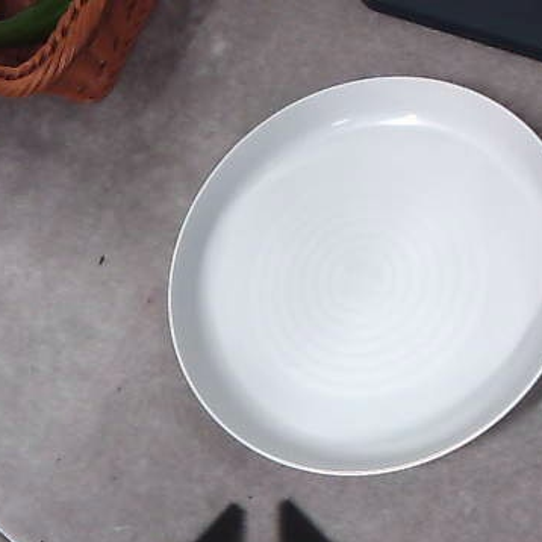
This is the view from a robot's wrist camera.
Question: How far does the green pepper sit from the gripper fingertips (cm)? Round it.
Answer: 38 cm

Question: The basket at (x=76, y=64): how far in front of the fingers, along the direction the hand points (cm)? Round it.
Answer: 30 cm

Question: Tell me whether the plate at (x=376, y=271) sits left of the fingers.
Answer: no

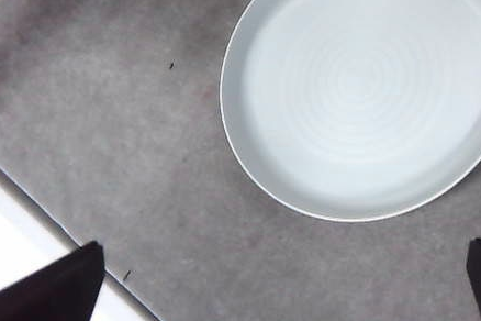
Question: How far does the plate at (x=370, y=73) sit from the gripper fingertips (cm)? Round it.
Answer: 21 cm

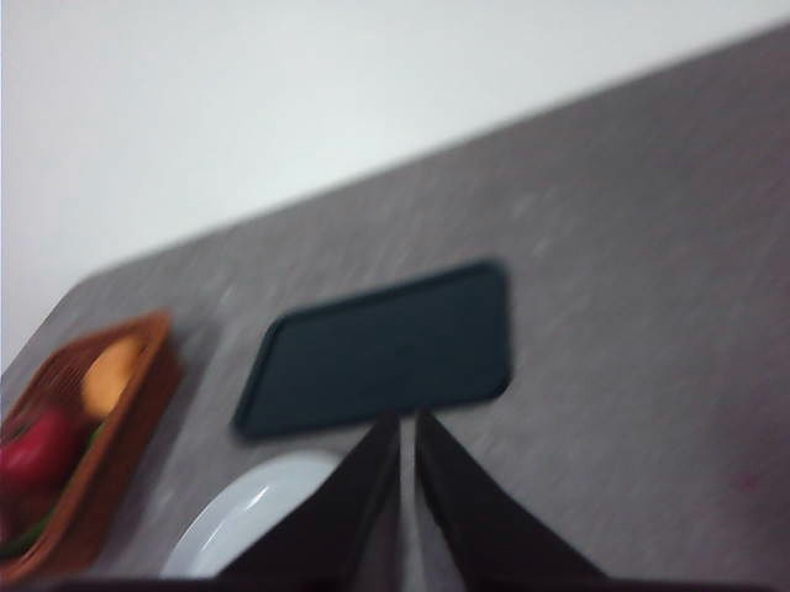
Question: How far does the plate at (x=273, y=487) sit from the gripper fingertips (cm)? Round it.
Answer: 35 cm

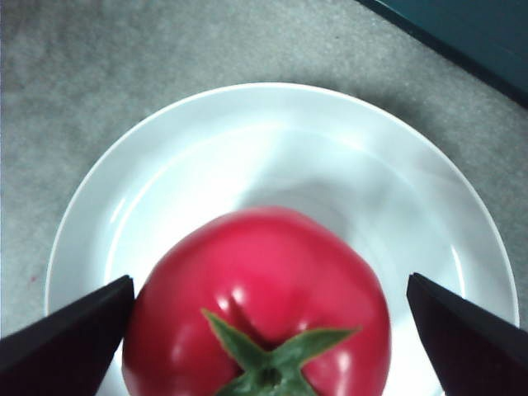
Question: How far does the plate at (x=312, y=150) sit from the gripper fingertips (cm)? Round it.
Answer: 6 cm

